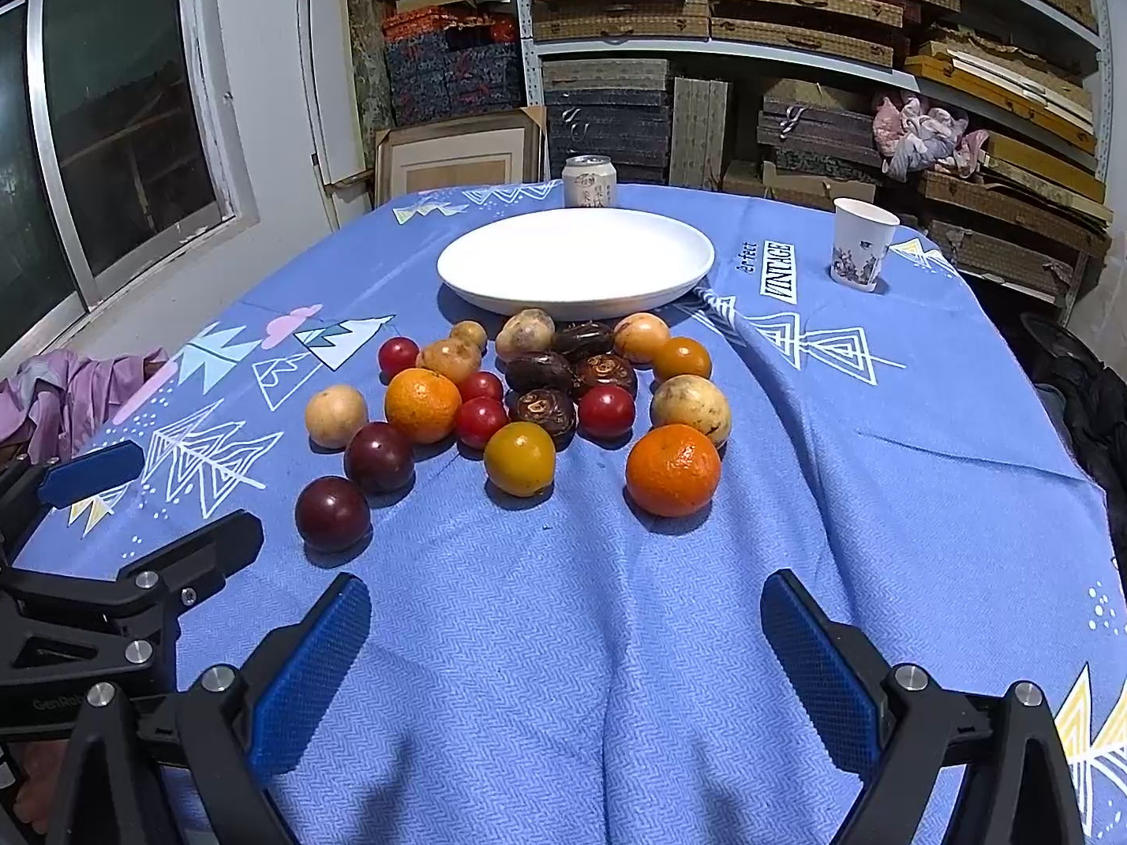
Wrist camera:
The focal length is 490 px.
Please compute the straight-line distance between the drink can at (588,176) and the white plate at (570,262).
Roughly 134 mm
How far would I have to move to get from the tangerine at (672,465) to the paper cup at (864,226) in a straight line?
Roughly 351 mm
What's the actual width across the tangerine at (672,465)?
Roughly 44 mm
Camera distance of the white plate?
Roughly 464 mm
Give me the depth of the drink can.
Roughly 502 mm
